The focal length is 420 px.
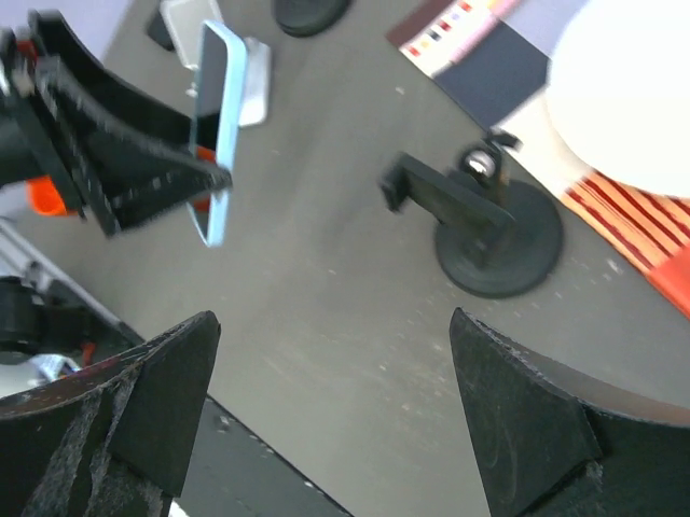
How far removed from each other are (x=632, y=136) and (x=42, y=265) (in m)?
0.762

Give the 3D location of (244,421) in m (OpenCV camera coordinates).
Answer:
(-0.109, 0.173, 0.456)

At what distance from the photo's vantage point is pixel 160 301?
53.4cm

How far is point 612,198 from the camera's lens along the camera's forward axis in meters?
0.354

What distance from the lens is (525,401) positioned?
89mm

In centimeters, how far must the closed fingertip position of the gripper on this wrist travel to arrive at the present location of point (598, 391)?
8.7

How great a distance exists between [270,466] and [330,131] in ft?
1.209

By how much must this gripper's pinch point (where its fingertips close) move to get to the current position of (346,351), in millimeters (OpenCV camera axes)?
(5, 70, 278)

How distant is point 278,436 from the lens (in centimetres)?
43.8

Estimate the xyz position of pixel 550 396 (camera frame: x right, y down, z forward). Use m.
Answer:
(0.039, 0.025, 0.079)

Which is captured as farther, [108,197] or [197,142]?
[197,142]

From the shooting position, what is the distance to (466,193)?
0.216 meters

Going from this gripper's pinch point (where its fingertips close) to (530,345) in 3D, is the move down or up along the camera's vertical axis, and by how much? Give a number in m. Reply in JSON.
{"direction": "down", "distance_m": 0.052}

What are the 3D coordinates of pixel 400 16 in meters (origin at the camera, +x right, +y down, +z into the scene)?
(0.063, -0.279, 0.476)

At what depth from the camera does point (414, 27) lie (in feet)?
1.522

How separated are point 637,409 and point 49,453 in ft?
0.304

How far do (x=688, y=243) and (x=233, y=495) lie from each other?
0.480 metres

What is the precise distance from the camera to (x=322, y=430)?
42.1cm

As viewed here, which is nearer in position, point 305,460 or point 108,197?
point 108,197

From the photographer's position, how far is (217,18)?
44.4 centimetres

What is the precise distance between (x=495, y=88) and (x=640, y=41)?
120 mm

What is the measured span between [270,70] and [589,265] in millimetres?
429

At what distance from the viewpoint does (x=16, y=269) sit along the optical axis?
65.6 centimetres

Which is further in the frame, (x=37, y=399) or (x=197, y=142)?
(x=197, y=142)

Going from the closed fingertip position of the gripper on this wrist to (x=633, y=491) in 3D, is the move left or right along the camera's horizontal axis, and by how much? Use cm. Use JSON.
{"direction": "right", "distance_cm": 4.5}

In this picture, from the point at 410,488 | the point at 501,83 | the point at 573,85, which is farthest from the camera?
the point at 501,83

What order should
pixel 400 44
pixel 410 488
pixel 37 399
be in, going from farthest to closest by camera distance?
pixel 400 44
pixel 410 488
pixel 37 399
